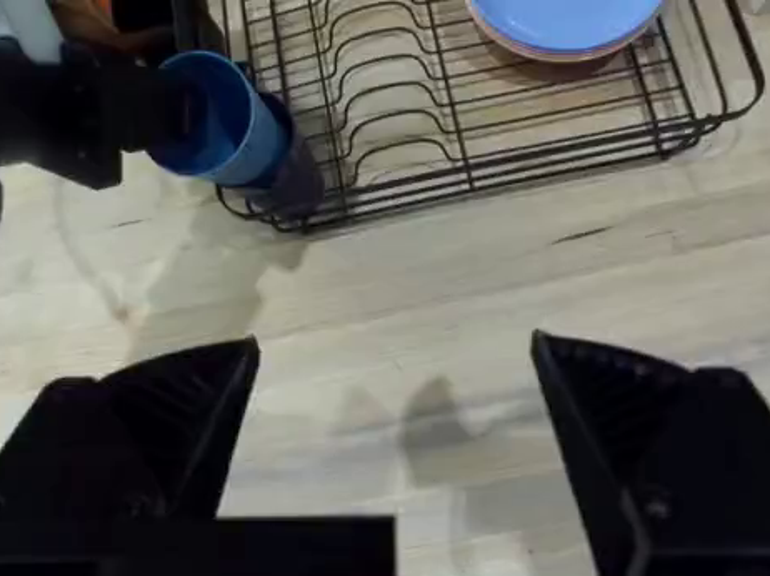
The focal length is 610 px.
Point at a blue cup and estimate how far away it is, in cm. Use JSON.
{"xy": [229, 125], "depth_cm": 41.2}
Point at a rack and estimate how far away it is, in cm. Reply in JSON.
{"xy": [439, 119], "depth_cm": 54.9}
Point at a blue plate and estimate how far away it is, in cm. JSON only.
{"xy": [557, 25], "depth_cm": 51.8}
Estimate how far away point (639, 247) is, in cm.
50.3
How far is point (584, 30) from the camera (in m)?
0.510
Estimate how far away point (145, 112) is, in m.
0.319
